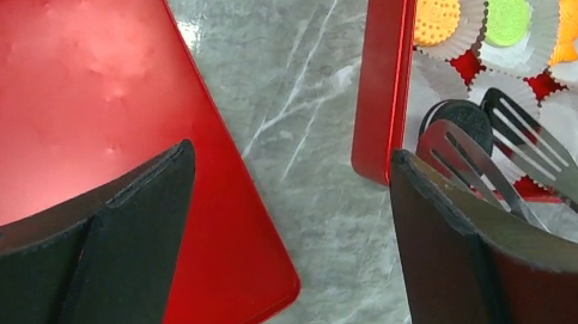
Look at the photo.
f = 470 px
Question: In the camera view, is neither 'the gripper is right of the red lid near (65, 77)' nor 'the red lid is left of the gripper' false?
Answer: yes

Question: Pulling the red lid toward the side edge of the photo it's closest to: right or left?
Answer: left

